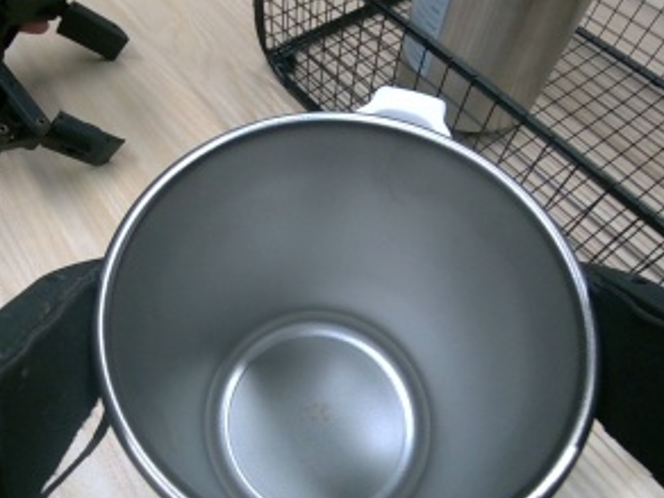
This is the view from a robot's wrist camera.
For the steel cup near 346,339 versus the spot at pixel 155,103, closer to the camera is the steel cup near 346,339.
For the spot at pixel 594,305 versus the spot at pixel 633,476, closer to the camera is the spot at pixel 594,305.
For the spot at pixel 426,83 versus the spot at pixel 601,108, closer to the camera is the spot at pixel 426,83.
